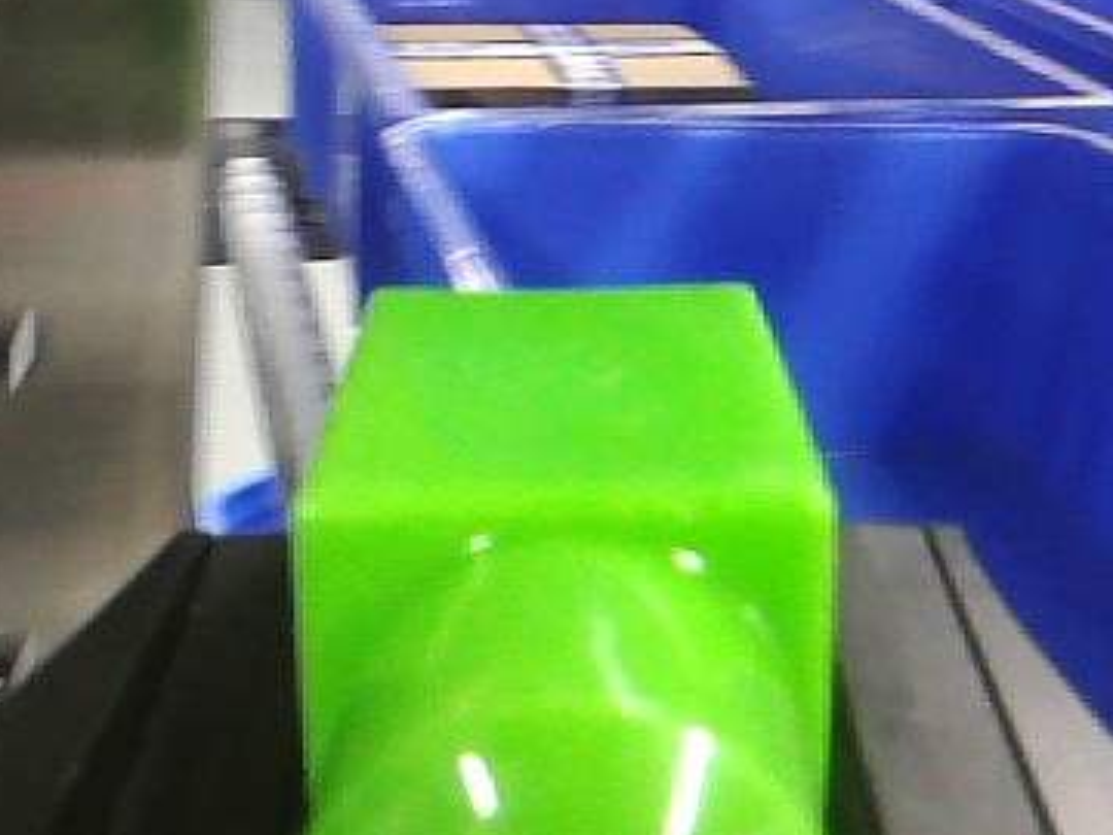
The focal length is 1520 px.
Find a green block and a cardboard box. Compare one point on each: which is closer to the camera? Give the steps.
Green block: at (567, 502), depth ≈ 8.8 cm
Cardboard box: at (471, 63), depth ≈ 88.9 cm
Depths: 8.8 < 88.9
Answer: green block
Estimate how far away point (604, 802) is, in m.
0.075
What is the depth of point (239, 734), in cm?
9.6
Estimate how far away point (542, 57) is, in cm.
91.2
